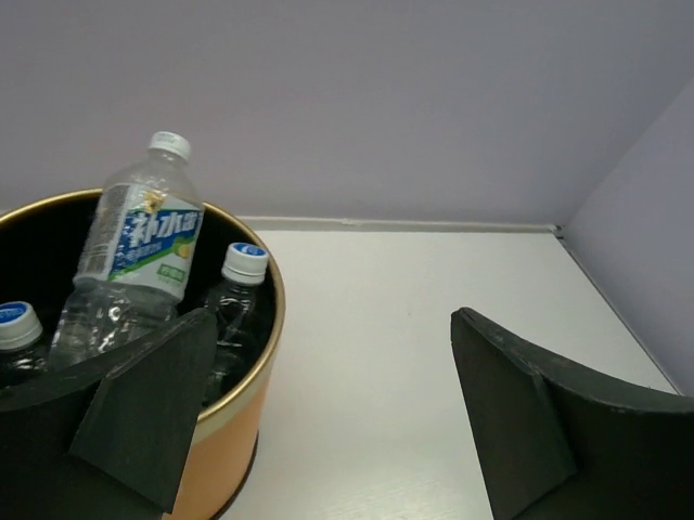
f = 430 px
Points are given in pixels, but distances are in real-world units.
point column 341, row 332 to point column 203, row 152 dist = 34.7 cm
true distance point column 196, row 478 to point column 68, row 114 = 50.9 cm
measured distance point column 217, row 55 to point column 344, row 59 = 17.3 cm
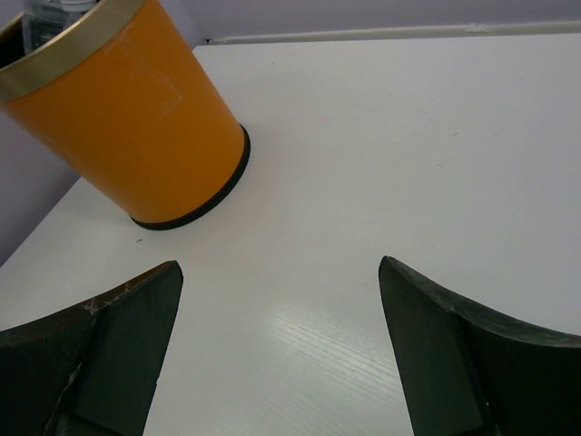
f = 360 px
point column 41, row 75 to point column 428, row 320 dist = 39.3 cm
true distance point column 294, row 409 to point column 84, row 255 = 42.0 cm
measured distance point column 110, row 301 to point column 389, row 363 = 27.6 cm
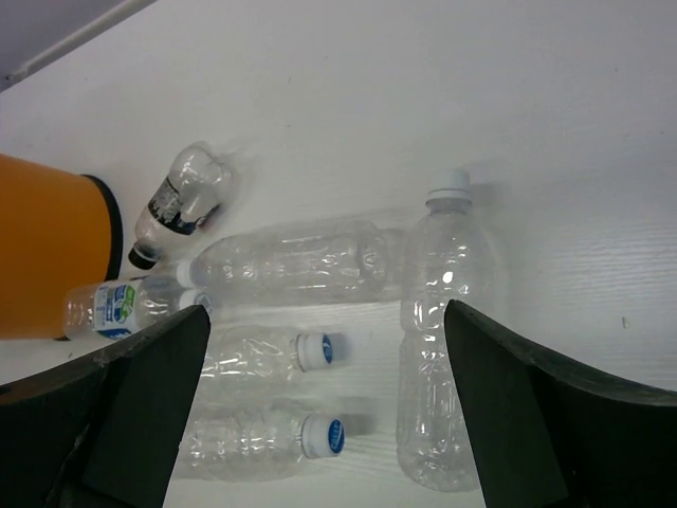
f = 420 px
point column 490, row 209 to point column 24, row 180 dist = 47.3 cm
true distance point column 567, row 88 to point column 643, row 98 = 4.8 cm
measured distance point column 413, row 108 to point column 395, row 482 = 30.4 cm
